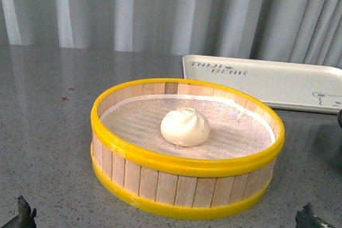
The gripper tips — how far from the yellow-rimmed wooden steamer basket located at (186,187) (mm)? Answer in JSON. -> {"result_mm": 183}
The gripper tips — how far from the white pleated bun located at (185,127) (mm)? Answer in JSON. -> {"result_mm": 259}
